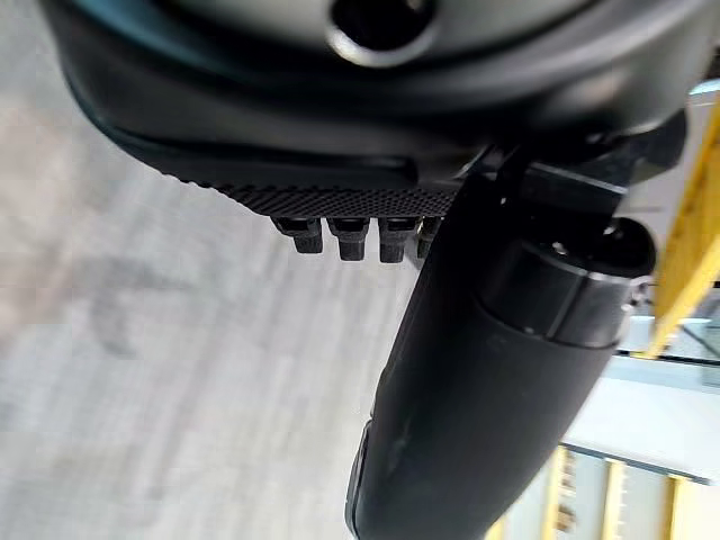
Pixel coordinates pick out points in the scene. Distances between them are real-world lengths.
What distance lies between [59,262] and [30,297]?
61 mm

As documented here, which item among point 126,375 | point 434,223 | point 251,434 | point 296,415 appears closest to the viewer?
point 434,223

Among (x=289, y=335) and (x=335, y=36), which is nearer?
(x=335, y=36)

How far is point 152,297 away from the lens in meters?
0.629

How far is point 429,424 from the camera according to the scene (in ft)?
0.248

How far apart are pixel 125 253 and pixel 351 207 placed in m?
0.646

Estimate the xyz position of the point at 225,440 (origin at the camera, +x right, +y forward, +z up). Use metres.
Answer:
(-0.354, 0.807, -0.365)

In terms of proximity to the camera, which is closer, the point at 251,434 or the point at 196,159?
the point at 196,159

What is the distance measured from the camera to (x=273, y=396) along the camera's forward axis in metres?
0.923

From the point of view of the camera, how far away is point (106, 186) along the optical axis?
21.66 inches

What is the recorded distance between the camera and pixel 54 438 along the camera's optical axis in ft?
1.732

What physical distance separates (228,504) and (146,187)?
2.455ft

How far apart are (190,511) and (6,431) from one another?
41.2 centimetres

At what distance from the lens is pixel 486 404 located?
68 mm

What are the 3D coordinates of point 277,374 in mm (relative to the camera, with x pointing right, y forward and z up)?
(-266, 921, -239)

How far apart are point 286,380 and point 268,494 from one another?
1.033ft

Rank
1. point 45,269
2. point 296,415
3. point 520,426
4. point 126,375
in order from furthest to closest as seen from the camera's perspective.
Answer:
point 296,415, point 126,375, point 45,269, point 520,426

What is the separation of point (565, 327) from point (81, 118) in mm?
711

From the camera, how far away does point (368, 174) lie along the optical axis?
63 mm

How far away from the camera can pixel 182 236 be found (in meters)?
0.663

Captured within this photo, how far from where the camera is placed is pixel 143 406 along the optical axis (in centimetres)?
63.6

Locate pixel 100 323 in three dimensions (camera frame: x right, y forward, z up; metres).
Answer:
(-0.457, 0.566, -0.062)

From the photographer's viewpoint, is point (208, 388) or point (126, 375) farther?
point (208, 388)
